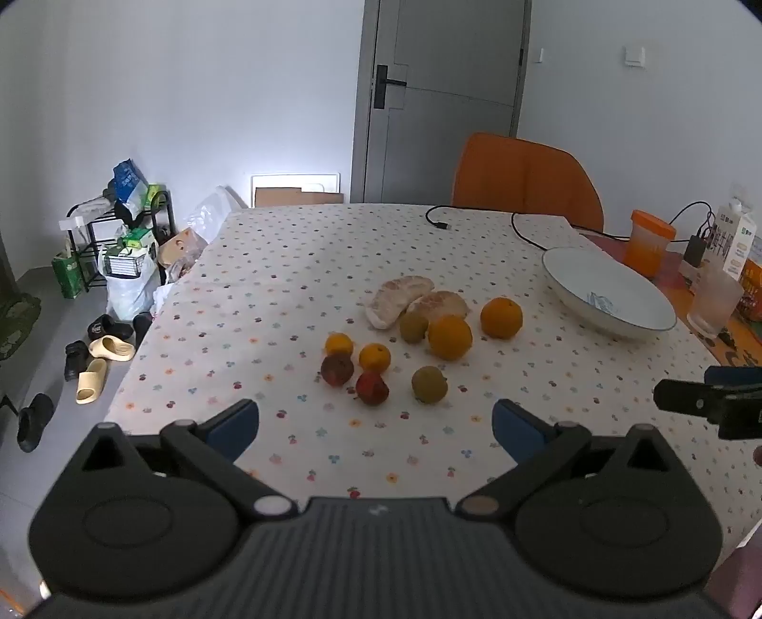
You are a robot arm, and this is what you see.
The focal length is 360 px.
If the image were rotated by four quarter turns, would the orange cup at (652, 235) sit on the left or right?
right
Adding atmospheric haze in post, where far objects fade toward gray, which of the red fruit at (371, 387) or the orange cup at (652, 235) would keep more of its original color?
the red fruit
If the arm reached for the image centre instead of the orange cup at (652, 235), which way would it need to shift to reach the orange cup at (652, 235), right or left?
right
Which side of the image centre has room free of the white plate at (599, 289), right or left?
left
